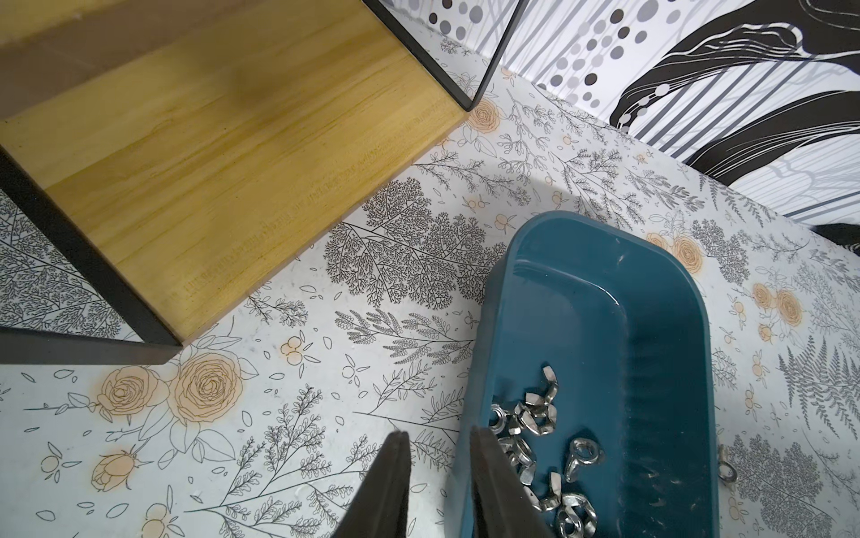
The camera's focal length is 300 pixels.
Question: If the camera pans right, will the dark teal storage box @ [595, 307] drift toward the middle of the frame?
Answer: yes

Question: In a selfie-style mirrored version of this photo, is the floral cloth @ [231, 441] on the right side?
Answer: yes

